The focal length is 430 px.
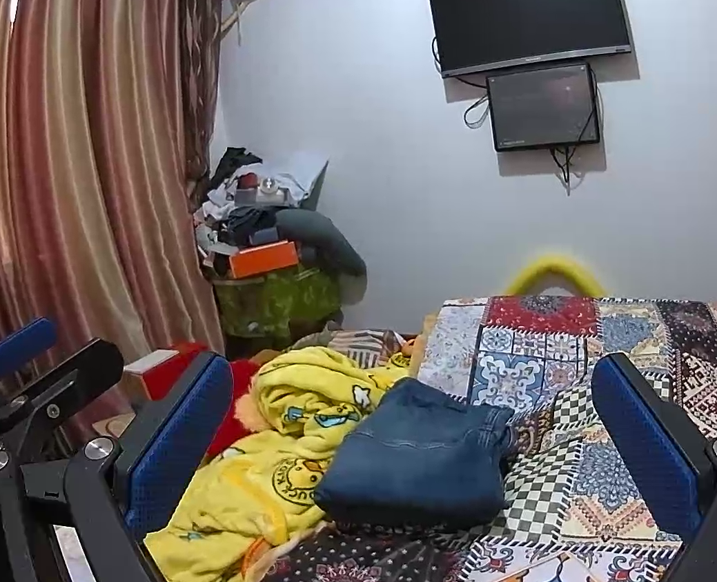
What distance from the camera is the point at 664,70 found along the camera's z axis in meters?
1.00

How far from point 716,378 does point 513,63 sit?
3.864 ft

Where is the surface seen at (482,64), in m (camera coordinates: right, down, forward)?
(0.419, -0.786, 1.284)

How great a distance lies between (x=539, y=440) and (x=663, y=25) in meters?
1.38

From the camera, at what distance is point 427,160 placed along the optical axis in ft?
5.21

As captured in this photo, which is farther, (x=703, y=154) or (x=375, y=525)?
(x=703, y=154)

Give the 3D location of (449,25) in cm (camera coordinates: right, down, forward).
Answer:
(30.9, -95.0, 129.0)

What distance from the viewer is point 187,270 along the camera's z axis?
170.9 centimetres

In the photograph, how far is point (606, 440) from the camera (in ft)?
1.52

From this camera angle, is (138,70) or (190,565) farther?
(138,70)

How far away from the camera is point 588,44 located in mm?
1066

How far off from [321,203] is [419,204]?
19.08 inches

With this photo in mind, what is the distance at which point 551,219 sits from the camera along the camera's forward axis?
1416 mm

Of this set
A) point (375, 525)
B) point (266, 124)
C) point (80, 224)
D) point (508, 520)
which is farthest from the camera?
point (266, 124)

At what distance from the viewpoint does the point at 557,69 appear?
1.15 m

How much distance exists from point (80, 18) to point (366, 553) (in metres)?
2.10

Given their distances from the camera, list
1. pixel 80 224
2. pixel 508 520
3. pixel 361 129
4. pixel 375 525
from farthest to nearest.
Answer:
pixel 361 129 → pixel 80 224 → pixel 375 525 → pixel 508 520

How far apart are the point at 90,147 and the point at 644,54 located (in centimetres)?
209.8

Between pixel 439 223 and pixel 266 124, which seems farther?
pixel 266 124

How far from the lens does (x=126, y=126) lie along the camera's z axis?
152.5 centimetres

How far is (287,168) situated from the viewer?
1820 mm

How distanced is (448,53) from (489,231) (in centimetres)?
69.1

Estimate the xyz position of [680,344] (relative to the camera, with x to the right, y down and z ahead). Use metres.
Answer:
(0.572, 0.116, 0.605)
